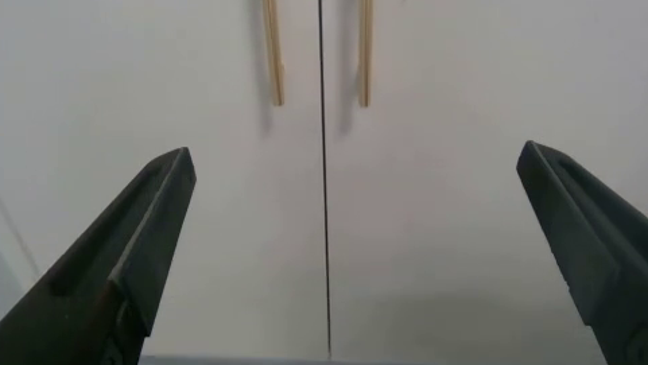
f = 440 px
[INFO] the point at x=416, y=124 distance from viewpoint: 445 mm
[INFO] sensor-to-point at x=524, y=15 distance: 377 mm
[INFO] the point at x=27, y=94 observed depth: 446 mm
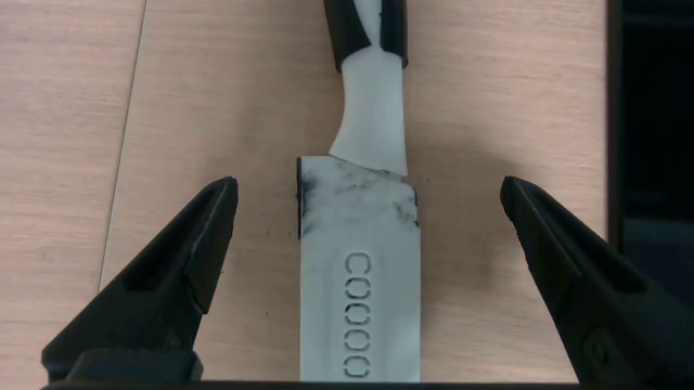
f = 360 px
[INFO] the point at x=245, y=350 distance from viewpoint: 150 mm
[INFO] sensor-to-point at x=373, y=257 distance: 134 mm
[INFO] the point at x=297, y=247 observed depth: 156 mm
